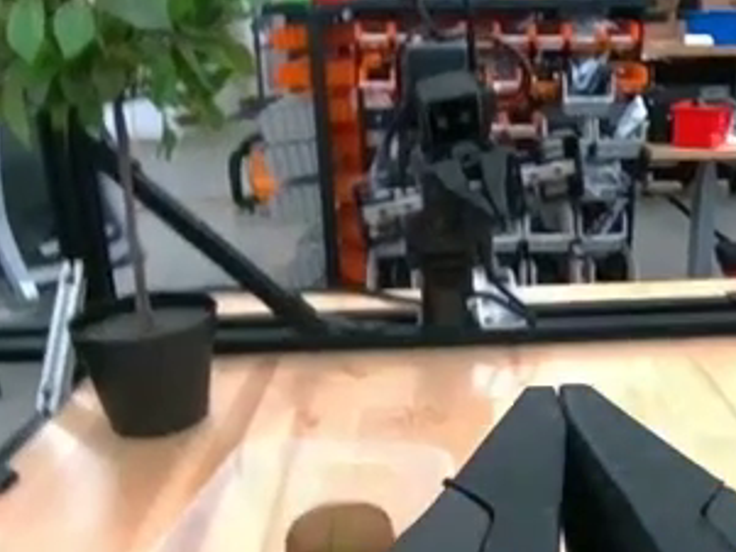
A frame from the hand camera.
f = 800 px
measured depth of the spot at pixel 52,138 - 0.76 metres
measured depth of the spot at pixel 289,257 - 3.26 metres
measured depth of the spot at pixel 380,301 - 0.93 metres
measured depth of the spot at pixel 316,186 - 2.75 metres
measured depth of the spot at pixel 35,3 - 0.50 metres
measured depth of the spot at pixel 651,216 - 3.63 metres
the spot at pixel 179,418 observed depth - 0.68 metres
